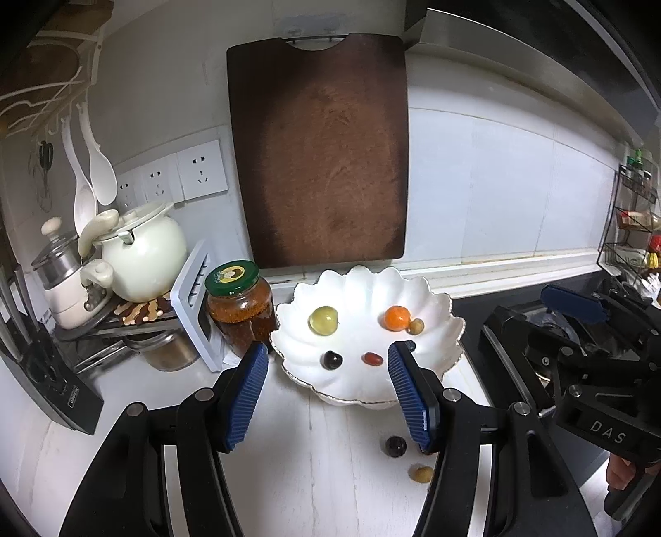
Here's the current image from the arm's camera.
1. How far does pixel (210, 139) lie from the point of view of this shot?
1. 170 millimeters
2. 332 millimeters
2.
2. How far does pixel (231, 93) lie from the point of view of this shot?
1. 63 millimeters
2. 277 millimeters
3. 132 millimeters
2.
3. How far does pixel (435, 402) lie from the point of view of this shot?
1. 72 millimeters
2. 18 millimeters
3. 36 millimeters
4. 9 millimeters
1.
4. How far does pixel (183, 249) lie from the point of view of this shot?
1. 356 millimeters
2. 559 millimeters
1.
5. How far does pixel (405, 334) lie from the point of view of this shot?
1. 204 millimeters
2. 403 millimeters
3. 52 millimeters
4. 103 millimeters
2.
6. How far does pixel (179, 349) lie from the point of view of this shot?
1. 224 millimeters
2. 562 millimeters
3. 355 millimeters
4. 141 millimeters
3.
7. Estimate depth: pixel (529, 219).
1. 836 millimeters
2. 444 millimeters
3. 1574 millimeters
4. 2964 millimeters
2.
